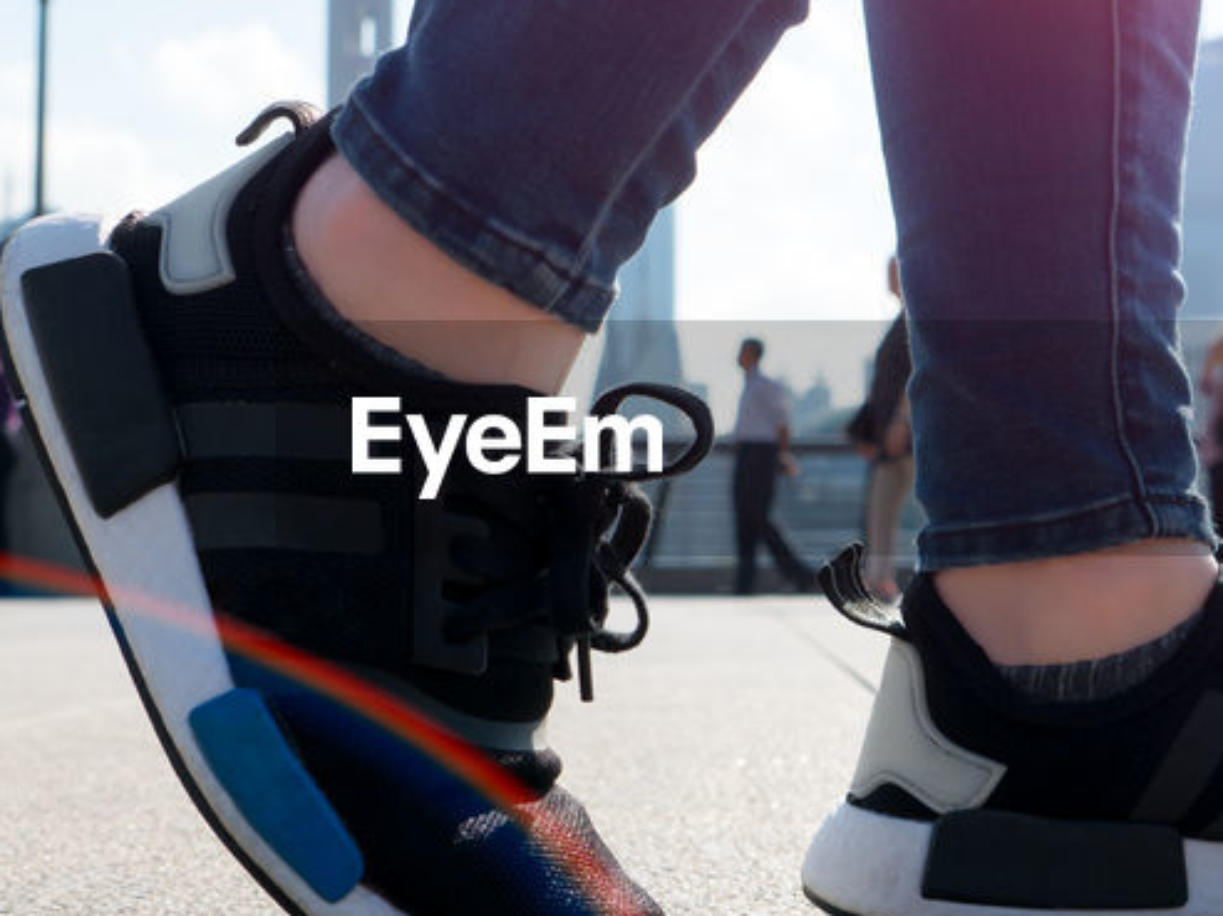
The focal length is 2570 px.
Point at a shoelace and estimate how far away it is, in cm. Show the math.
Position in the image: (591, 552)
Opposite edges: (556, 678), (683, 388)
Size in pixels = sqrt((683 - 556)^2 + (678 - 388)^2) = 317 px
Actual size ≈ 8.8 cm
Depth = focal length * actual size / size in pixels = 2570 * 8.8 / 317 = 71.3 cm
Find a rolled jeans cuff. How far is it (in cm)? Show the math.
Position in the image: (1065, 532)
Opposite edges: (919, 552), (1204, 512)
Size in pixels = sqrt((1204 - 919)^2 + (552 - 512)^2) = 288 px
Actual size ≈ 9.2 cm
Depth = focal length * actual size / size in pixels = 2570 * 9.2 / 288 = 82.1 cm
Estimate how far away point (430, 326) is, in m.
0.682
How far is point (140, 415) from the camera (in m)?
0.695
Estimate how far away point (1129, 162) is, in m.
0.845
